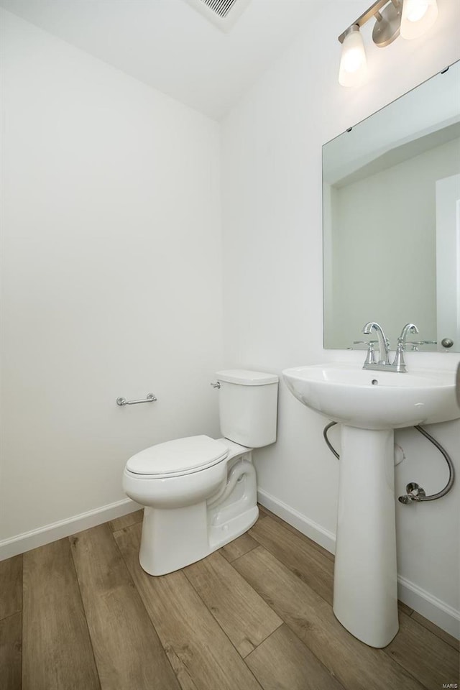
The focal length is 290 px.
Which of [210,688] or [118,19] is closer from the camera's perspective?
[210,688]

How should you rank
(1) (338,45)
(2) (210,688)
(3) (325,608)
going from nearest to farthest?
(2) (210,688), (3) (325,608), (1) (338,45)

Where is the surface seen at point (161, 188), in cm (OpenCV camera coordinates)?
(-40, -92, 171)

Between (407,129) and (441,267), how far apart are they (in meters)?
0.51

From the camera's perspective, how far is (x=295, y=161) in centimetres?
142

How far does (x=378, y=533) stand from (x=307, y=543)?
58cm

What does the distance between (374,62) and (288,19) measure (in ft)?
1.76

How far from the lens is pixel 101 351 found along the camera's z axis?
1.53m

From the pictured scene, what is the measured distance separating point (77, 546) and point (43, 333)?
101cm

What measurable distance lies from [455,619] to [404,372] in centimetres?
79

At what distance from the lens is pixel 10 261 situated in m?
1.29

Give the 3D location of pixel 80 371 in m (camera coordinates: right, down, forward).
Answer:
(-0.75, 0.13, 1.47)

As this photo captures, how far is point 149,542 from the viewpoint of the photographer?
3.97ft

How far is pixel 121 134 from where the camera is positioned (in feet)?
5.15

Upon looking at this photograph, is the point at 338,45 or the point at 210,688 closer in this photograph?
the point at 210,688

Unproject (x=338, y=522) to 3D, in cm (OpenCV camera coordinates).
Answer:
(37, 60, 99)

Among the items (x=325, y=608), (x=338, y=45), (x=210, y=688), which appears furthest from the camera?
(x=338, y=45)

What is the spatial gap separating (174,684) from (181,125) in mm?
2495

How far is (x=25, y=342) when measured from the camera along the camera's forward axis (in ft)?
4.34

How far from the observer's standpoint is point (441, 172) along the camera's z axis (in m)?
0.96

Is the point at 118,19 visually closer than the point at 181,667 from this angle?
No

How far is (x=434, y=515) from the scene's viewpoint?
0.97 metres

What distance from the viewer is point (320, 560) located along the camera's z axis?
49.3 inches
